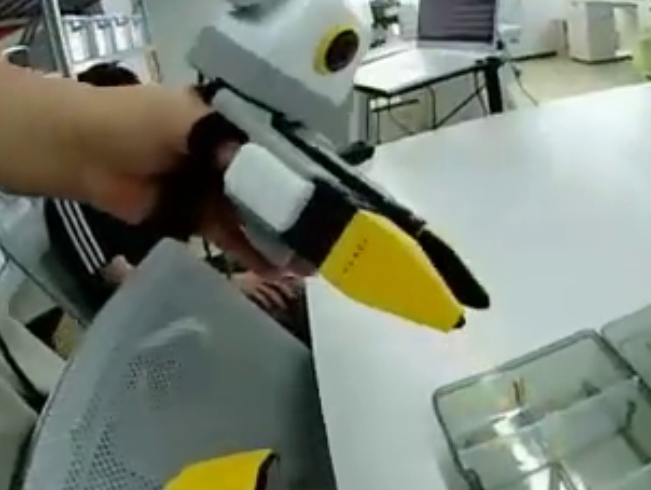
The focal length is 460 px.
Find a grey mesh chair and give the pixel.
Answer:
(134, 422)

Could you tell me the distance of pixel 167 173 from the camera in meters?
0.210

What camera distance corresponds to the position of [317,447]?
1.108 feet

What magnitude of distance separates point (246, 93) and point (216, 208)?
0.064 meters

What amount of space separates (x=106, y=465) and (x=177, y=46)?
4613 millimetres

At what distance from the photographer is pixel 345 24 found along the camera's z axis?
0.196 m

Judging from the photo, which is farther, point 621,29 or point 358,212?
point 621,29

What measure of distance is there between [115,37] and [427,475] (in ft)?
10.532

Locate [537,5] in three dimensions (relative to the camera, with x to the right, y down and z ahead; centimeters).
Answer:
(201.9, -253.4, 386.5)

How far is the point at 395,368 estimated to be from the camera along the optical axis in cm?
35.3

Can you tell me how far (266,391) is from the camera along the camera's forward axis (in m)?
0.350

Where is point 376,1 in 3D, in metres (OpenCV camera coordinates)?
(0.236, -1.570, 2.642)

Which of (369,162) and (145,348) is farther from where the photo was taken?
(369,162)

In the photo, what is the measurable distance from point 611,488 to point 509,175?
48.0cm

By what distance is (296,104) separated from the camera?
21.2 cm

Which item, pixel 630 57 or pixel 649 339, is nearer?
pixel 649 339

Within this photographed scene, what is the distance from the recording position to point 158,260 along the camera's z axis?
330mm

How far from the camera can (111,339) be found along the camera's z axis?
271 millimetres
